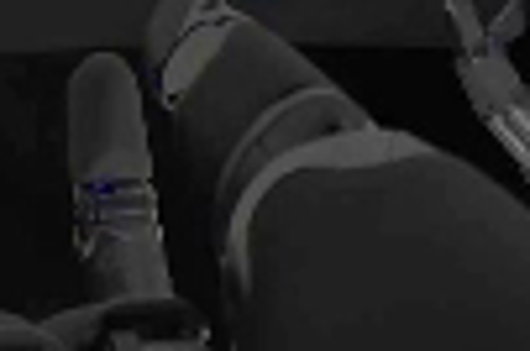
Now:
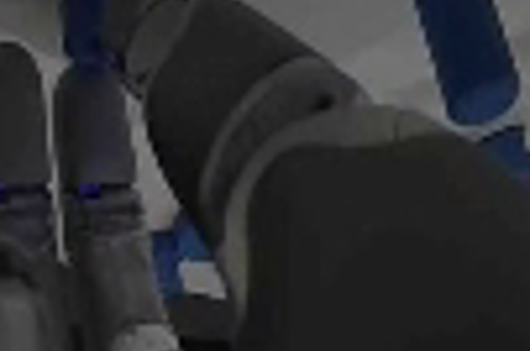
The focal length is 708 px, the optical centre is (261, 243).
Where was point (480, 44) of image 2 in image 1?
out of view
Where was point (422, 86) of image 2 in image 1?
out of view
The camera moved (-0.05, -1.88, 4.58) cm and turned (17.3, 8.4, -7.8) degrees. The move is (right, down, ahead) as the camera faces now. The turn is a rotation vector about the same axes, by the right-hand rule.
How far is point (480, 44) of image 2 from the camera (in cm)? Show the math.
Same point in image 1: out of view, so can't triangulate
Estimated depth ≈ 13.3 cm
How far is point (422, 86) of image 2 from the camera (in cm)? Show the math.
Same point in image 1: out of view, so can't triangulate
Estimated depth ≈ 24.5 cm
